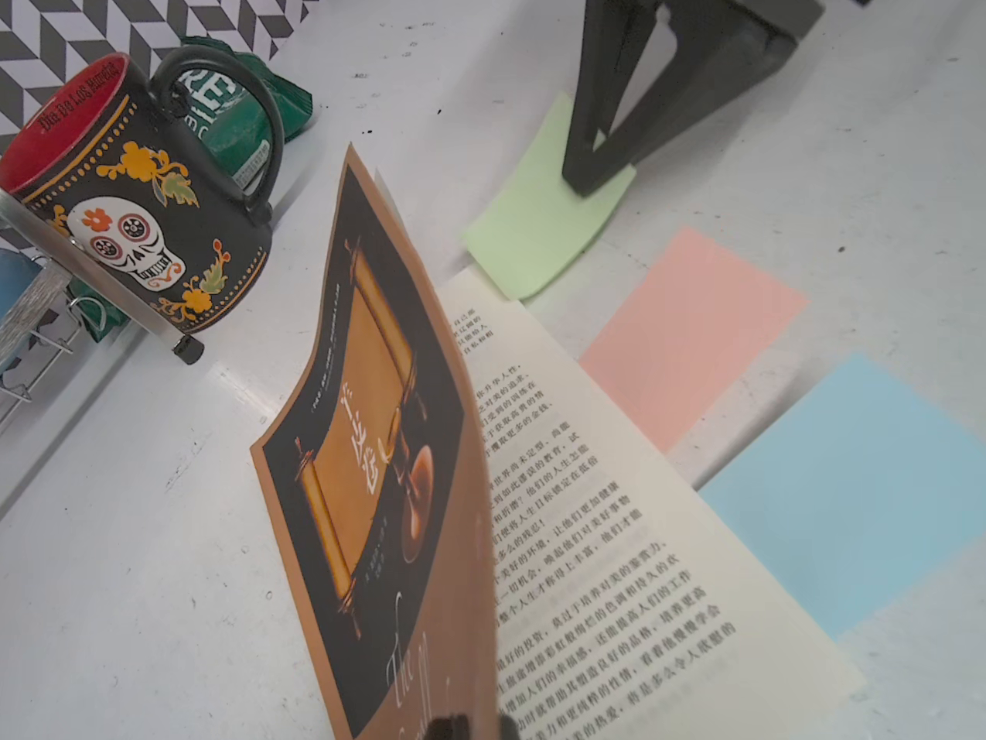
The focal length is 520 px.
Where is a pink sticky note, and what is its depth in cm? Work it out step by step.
Location: (704, 313)
Endpoints: (616, 403), (748, 263)
Size in pixels = sqrt((748 - 616)**2 + (403 - 263)**2) = 192 px
Actual size ~ 7.0 cm
Distance = focal length * actual size / size in pixels = 520 * 7.0 / 192 = 19.0 cm
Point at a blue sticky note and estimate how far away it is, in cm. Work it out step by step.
Location: (864, 488)
Endpoints: (774, 576), (951, 418)
Size in pixels = sqrt((951 - 774)**2 + (576 - 418)**2) = 237 px
Actual size ~ 6.7 cm
Distance = focal length * actual size / size in pixels = 520 * 6.7 / 237 = 14.7 cm
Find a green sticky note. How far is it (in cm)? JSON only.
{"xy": [540, 223], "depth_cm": 24.8}
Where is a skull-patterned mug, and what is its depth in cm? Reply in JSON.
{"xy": [107, 165], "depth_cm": 27.0}
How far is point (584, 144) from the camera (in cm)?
22.5
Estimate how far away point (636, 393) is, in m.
0.20
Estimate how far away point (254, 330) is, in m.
0.33
